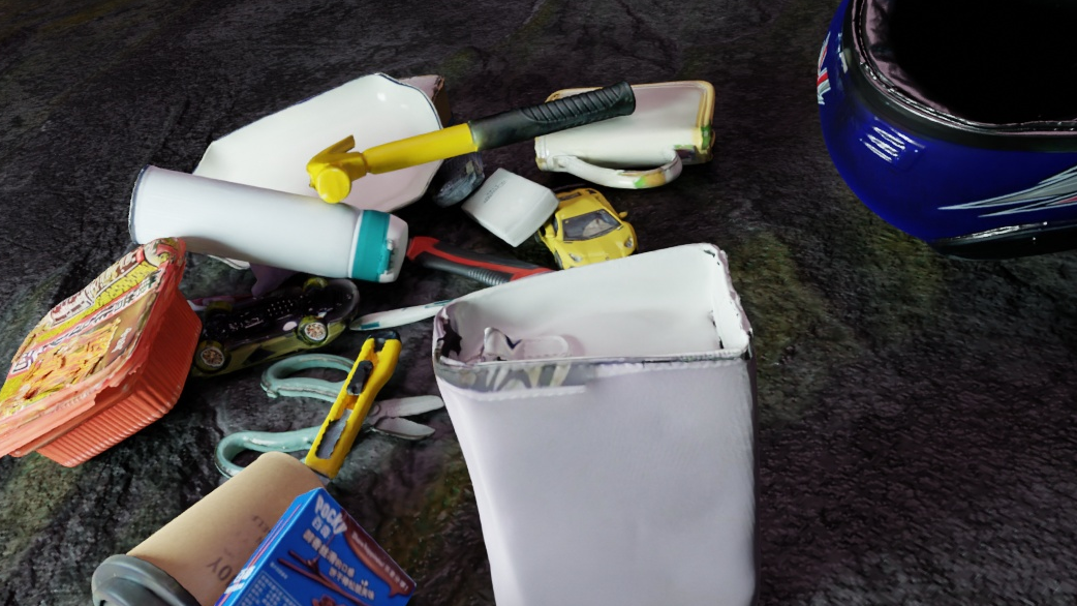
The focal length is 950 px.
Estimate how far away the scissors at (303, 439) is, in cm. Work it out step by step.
Edge pixels: (215, 449), (444, 404)
Real size across the line of sight ≈ 17.3 cm
Size in the image = √((444 - 215)² + (449 - 404)²) = 233 px
Distance = focal length · real size / size in the image = 950 · 17.3 / 233 = 70.5 cm
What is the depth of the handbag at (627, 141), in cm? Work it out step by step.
Edge pixels: (534, 145), (712, 130)
Real size across the line of sight ≈ 16.7 cm
Size in the image = √((712 - 534)² + (145 - 130)²) = 179 px
Distance = focal length · real size / size in the image = 950 · 16.7 / 179 = 88.6 cm
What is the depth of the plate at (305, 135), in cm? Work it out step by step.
Edge pixels: (209, 144), (436, 173)
Real size across the line of sight ≈ 22.3 cm
Size in the image = √((436 - 209)² + (173 - 144)²) = 229 px
Distance = focal length · real size / size in the image = 950 · 22.3 / 229 = 92.5 cm
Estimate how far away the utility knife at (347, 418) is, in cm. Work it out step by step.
Edge pixels: (392, 332), (318, 475)
Real size across the line of sight ≈ 11.4 cm
Size in the image = √((392 - 318)² + (475 - 332)²) = 161 px
Distance = focal length · real size / size in the image = 950 · 11.4 / 161 = 67.3 cm
